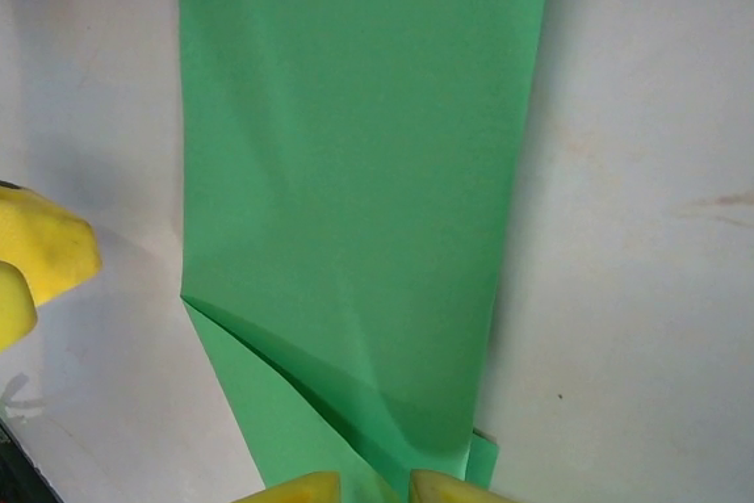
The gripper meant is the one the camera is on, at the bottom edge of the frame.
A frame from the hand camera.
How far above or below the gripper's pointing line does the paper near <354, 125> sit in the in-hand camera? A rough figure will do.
Up 6 cm.
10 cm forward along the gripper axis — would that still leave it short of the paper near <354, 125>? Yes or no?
No.
